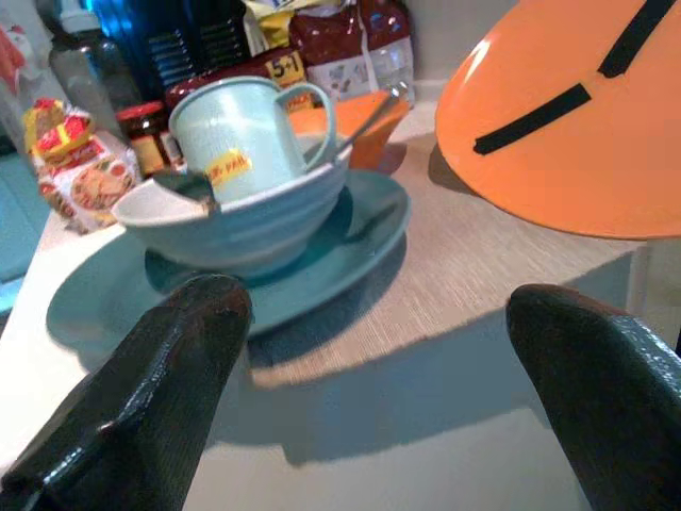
the spot at pixel x=109, y=191 depth estimate (meters): 0.51
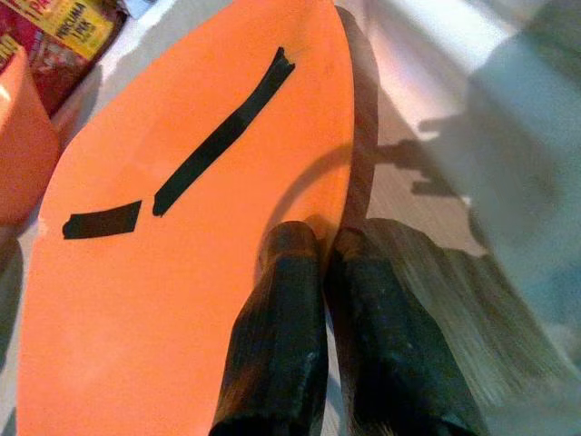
the spot at pixel x=98, y=222 depth estimate (meters): 0.21
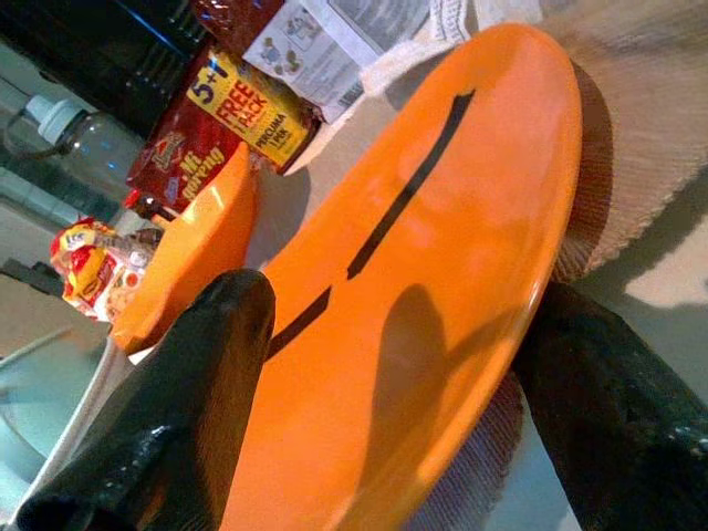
the spot at pixel x=628, y=95 depth estimate (meters): 0.11
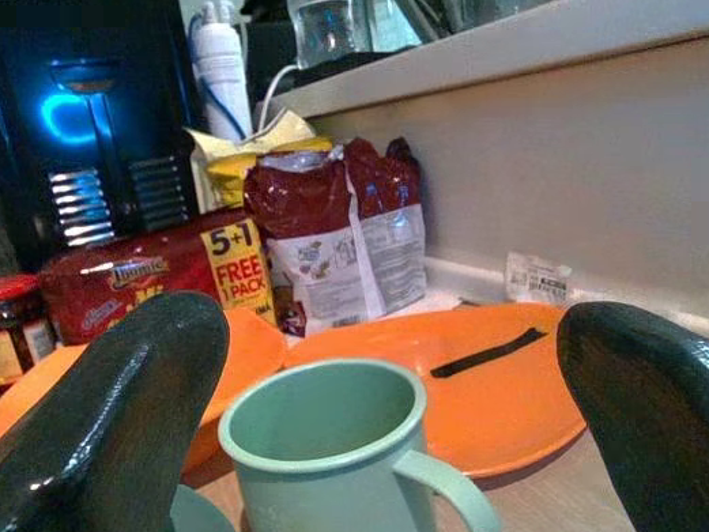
the spot at pixel x=123, y=192 depth estimate (meters): 0.65
